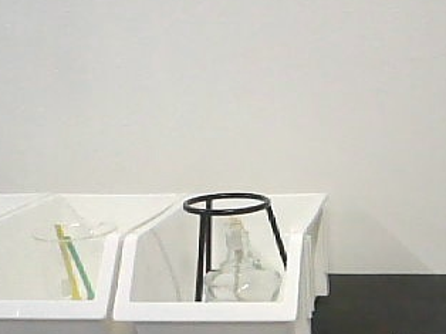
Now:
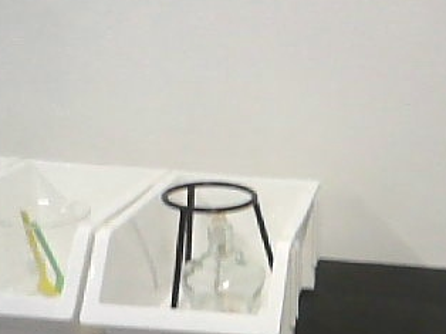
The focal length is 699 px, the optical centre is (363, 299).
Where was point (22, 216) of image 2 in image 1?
[56, 229]
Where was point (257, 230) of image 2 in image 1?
[271, 234]
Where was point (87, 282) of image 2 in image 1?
[118, 284]
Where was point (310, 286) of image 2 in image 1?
[324, 293]
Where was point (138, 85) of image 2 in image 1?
[156, 123]
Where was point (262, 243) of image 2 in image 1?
[276, 247]
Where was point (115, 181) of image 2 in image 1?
[138, 208]
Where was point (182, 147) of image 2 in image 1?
[198, 176]
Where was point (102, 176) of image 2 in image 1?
[126, 205]
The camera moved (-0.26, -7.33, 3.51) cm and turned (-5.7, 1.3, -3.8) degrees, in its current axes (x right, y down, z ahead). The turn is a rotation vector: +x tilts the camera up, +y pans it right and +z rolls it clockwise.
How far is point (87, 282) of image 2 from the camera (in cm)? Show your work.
Match in image 1: (118, 284)
Lens distortion: small
With the camera's turn undone = (118, 284) rotated by (5.7, -1.3, 3.8) degrees = (102, 197)
Parallax in y = 197 − 282 = -85 px
Pixels from centre = 197 − 299 = -102 px
Depth = (focal length × move down − pixels from centre × move ahead) ÷ parallax = (699 × (-7.33) − (-102) × 3.51) ÷ (-85) = (-5123.67 − (-358.02)) ÷ (-85) = -4765.65 ÷ (-85) = 56.1 cm
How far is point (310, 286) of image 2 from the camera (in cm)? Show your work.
Match in image 1: (324, 293)
Lens distortion: small
With the camera's turn undone = (324, 293) rotated by (5.7, -1.3, 3.8) degrees = (311, 220)
Parallax in y = 220 − 286 = -66 px
Pixels from centre = 220 − 299 = -79 px
Depth = (focal length × move down − pixels from centre × move ahead) ÷ parallax = (699 × (-7.33) − (-79) × 3.51) ÷ (-66) = (-5123.67 − (-277.29)) ÷ (-66) = -4846.38 ÷ (-66) = 73.4 cm
